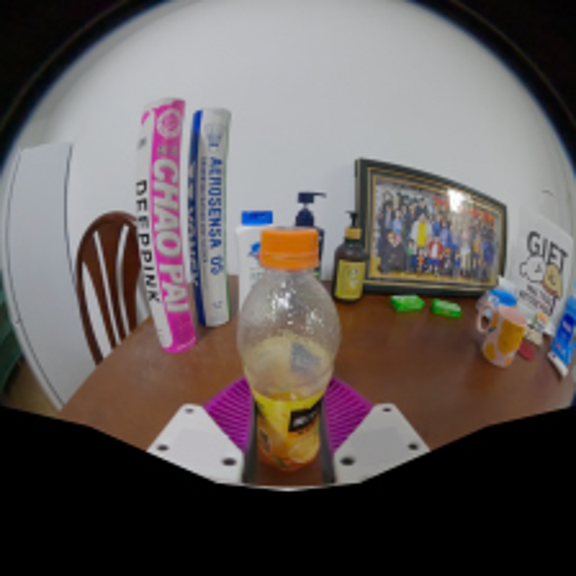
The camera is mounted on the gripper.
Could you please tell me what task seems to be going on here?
The gripper seems to be grasping or handling a bottle at a table.

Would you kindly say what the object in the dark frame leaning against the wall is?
It is a framed group photo of many people.

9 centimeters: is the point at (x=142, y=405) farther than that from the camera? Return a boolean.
true

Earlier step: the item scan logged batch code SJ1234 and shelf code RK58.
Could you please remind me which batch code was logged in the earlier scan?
The batch code logged was SJ1234.

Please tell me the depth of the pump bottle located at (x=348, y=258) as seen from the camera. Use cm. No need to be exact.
47 centimeters

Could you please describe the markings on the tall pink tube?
White "CHAO PAI" lettering

